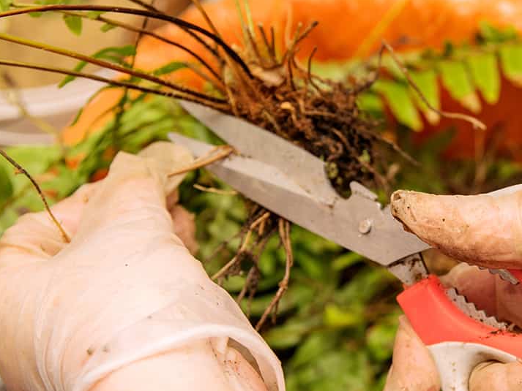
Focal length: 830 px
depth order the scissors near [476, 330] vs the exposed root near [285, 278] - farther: The exposed root.
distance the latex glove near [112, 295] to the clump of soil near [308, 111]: 12 cm.
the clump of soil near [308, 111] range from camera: 32 cm.
